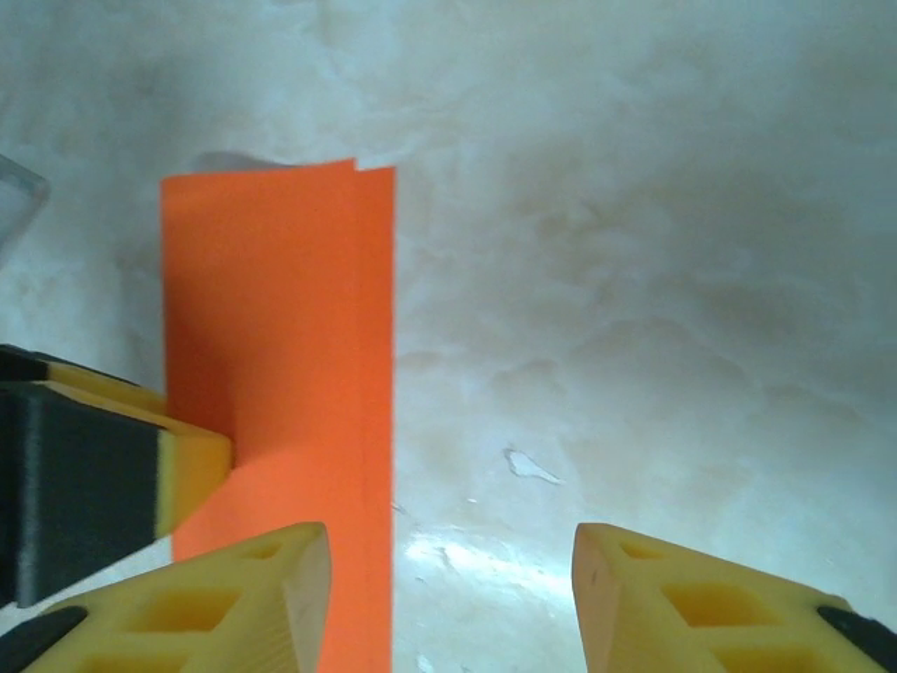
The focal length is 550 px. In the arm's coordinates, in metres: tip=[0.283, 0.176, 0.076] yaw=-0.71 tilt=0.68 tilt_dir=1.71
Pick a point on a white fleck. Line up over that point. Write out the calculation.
White fleck: pixel (522, 463)
Spot straight below the gripper: (576, 466)
Gap right in the image ~ -0.015 m
Gap up in the image ~ -0.001 m
Image right, in the arm's axes = (cos(yaw), sin(yaw)) = (cos(-0.71), sin(-0.71)) = (0.758, -0.652)
Image up, in the arm's axes = (-sin(yaw), cos(yaw)) = (0.652, 0.758)
Move = gap right * image right + gap up * image up = -0.015 * (0.758, -0.652) + (-0.001) * (0.652, 0.758) = (-0.012, 0.009) m
Goal = tip + move = (0.283, 0.176) + (-0.012, 0.009) = (0.271, 0.185) m
Distance to move = sqrt((-0.012)**2 + 0.009**2) = 0.015 m
Lined up already (within 0.02 m)? 0.015 < 0.02, so yes
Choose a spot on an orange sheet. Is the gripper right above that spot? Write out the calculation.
Orange sheet: pixel (278, 255)
Spot straight below the gripper: (576, 466)
Gap right in the image ~ -0.108 m
Gap up in the image ~ 0.064 m
Image right, in the arm's axes = (cos(yaw), sin(yaw)) = (cos(-0.71), sin(-0.71)) = (0.758, -0.652)
Image up, in the arm's axes = (-sin(yaw), cos(yaw)) = (0.652, 0.758)
Move = gap right * image right + gap up * image up = -0.108 * (0.758, -0.652) + 0.064 * (0.652, 0.758) = (-0.040, 0.119) m
Goal = tip + move = (0.283, 0.176) + (-0.040, 0.119) = (0.243, 0.295) m
Distance to move = sqrt((-0.040)**2 + 0.119**2) = 0.126 m
Lined up (within 0.02 m)? 0.126 >= 0.02, so no
